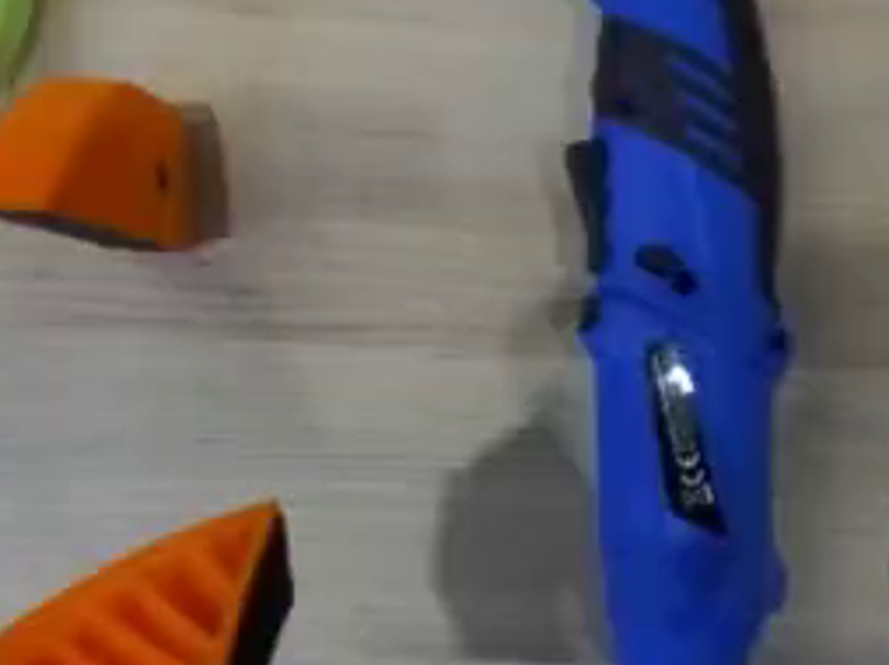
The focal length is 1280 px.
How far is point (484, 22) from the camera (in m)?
0.355
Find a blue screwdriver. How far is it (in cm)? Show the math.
Location: (680, 159)
Edges: (591, 355), (790, 342)
Apparent span = √((790 − 591)² + (355 − 342)²) = 199 px
True span ≈ 5.2 cm
Depth = focal length × true span / apparent span = 1280 × 5.2 / 199 = 33.4 cm
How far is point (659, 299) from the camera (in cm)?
32.1
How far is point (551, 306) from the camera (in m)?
0.362
